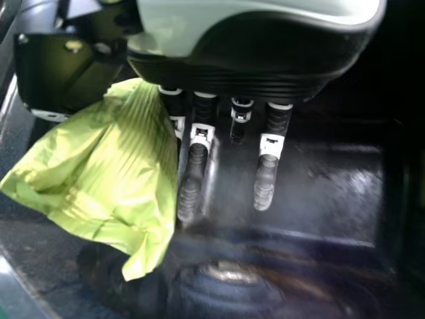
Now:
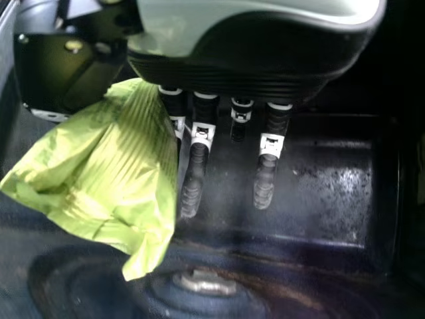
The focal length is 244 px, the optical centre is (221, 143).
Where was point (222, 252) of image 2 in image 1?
[241, 247]
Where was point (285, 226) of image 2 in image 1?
[300, 224]
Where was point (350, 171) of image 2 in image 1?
[360, 174]
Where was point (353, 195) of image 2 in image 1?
[364, 196]
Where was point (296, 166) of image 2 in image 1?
[311, 168]
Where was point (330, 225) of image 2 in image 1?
[342, 224]
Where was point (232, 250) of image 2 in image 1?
[251, 245]
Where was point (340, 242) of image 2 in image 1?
[351, 240]
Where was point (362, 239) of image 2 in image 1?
[371, 238]
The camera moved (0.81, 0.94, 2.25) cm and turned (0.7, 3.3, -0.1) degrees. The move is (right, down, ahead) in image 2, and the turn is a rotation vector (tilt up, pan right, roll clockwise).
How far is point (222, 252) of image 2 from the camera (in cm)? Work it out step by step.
Match in image 1: (241, 247)
Lens distortion: too large to triangulate
Depth by eye ≈ 28.5 cm
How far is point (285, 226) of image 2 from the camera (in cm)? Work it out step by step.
Match in image 1: (300, 224)
Lens distortion: too large to triangulate
Depth by eye ≈ 29.3 cm
